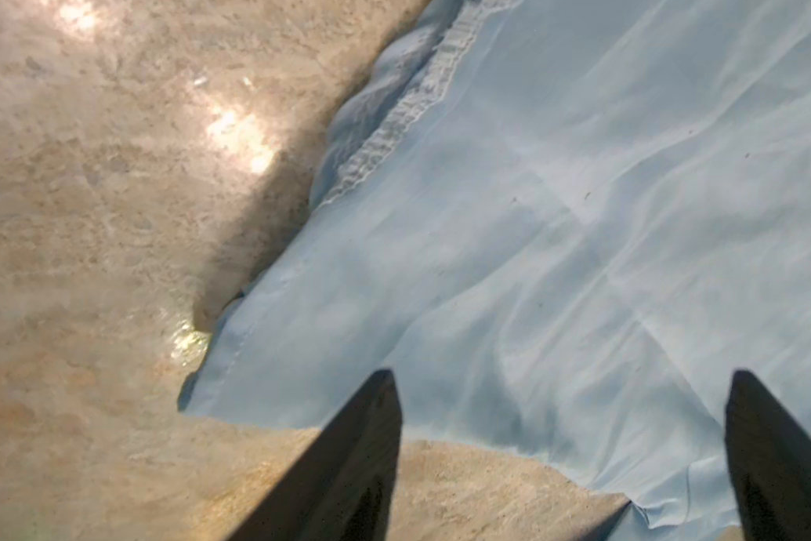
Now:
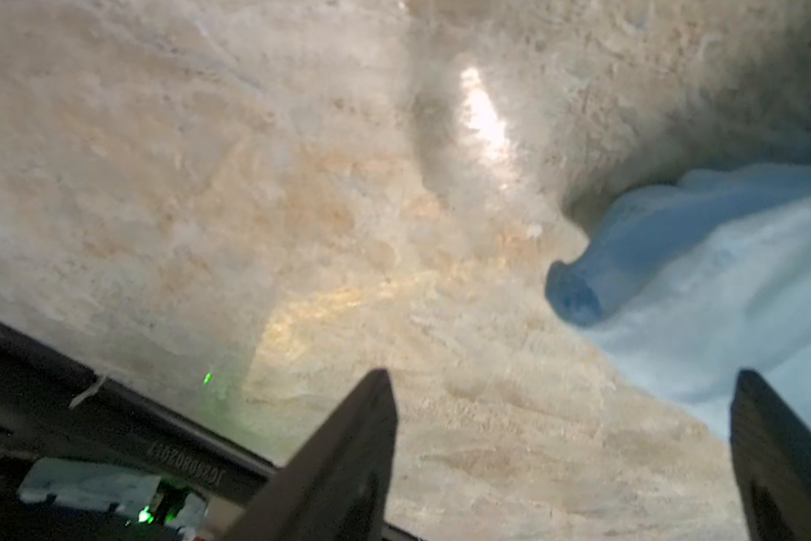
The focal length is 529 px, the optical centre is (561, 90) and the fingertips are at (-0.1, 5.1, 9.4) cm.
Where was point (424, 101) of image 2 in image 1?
[33, 318]
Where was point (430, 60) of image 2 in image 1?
[21, 295]
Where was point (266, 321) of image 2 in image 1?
[2, 516]
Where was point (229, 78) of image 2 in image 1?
out of view
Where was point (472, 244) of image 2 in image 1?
[138, 386]
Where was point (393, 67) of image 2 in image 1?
out of view
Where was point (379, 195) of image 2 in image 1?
[40, 385]
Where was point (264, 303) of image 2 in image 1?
out of view
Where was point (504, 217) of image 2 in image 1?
[148, 360]
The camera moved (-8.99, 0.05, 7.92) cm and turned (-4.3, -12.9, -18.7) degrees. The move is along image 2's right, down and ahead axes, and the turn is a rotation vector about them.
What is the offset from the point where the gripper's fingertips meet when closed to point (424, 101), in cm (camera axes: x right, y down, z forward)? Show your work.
Same point in image 1: (33, 318)
Lens distortion: small
Corrected for the turn = (33, 318) rotated by (4.3, 12.9, 18.7) degrees = (206, 109)
Parallax in x = 206 − 424 = -218 px
Pixels from centre = 206 − 561 = -355 px
Depth = (focal length × move right − pixels from centre × move ahead) ÷ parallax = (529 × (-8.99) − (-355) × 7.92) ÷ (-218) = (-4755.71 − (-2811.6)) ÷ (-218) = -1944.11 ÷ (-218) = 8.9 cm
Right of the camera = (x − centre x) × depth ÷ focal length = (424 − 561) × 8.9 ÷ 529 = -2.3 cm
Down from the camera = (y − centre y) × depth ÷ focal length = (101 − 90) × 8.9 ÷ 529 = 0.2 cm
Offset = (right, down, depth) − fingertips = (-2.3, 0.2, 8.9) − (-0.1, 5.1, 9.4) = (-2.2, -4.9, -0.5) cm
If I closed now, would that point be between the fingertips? no
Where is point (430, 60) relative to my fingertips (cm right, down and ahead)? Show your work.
Same point in image 1: (21, 295)
Lens distortion: small
Corrected for the turn = (21, 295) rotated by (4.3, 12.9, 18.7) degrees = (203, 89)
Parallax in x = 203 − 430 = -227 px
Pixels from centre = 203 − 561 = -358 px
Depth = (focal length × move right − pixels from centre × move ahead) ÷ parallax = (529 × (-8.99) − (-358) × 7.92) ÷ (-227) = (-4755.71 − (-2835.36)) ÷ (-227) = -1920.35 ÷ (-227) = 8.5 cm
Right of the camera = (x − centre x) × depth ÷ focal length = (430 − 561) × 8.5 ÷ 529 = -2.1 cm
Down from the camera = (y − centre y) × depth ÷ focal length = (60 − 90) × 8.5 ÷ 529 = -0.5 cm
Offset = (right, down, depth) − fingertips = (-2.1, -0.5, 8.5) − (-0.1, 5.1, 9.4) = (-2.0, -5.6, -0.9) cm
If I closed now, would that point be between the fingertips? no
